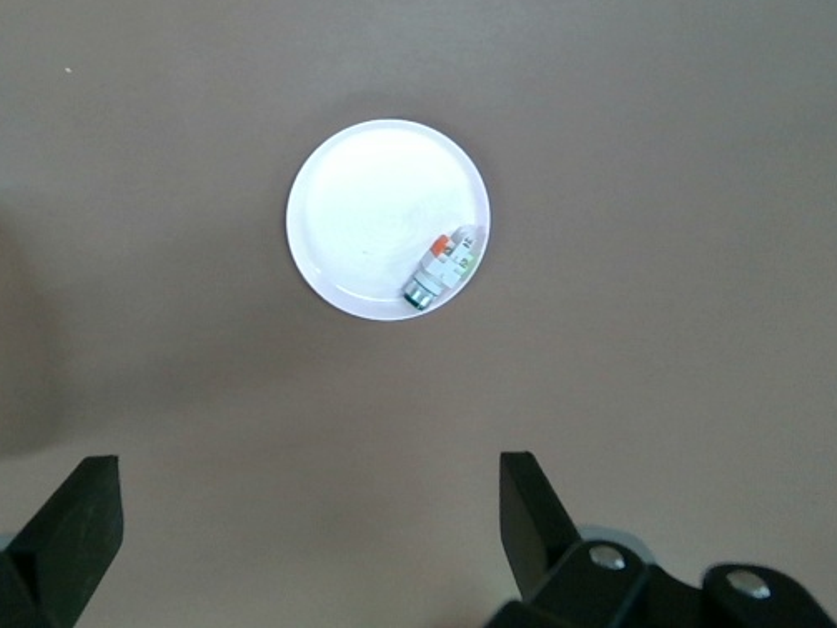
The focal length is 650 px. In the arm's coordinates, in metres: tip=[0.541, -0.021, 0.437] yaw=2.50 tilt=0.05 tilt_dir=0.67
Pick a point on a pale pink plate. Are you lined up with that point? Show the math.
Pale pink plate: pixel (358, 220)
Spot straight below the gripper: (342, 217)
Offset right in the picture ≈ 0.015 m
Offset up in the picture ≈ -0.003 m
Picture right, in the arm's axes = (cos(yaw), sin(yaw)) = (cos(2.50), sin(2.50)) = (-0.801, 0.598)
Picture up, in the arm's axes = (-sin(yaw), cos(yaw)) = (-0.598, -0.801)
Move = offset right × picture right + offset up × picture up = 0.015 × (-0.801, 0.598) + (-0.003) × (-0.598, -0.801) = (-0.010, 0.011) m
Goal = tip + move = (0.541, -0.021) + (-0.010, 0.011) = (0.531, -0.010) m
Distance to move = √((-0.010)² + 0.011²) = 0.015 m
Lined up (within 0.02 m)? 0.015 < 0.02, so yes
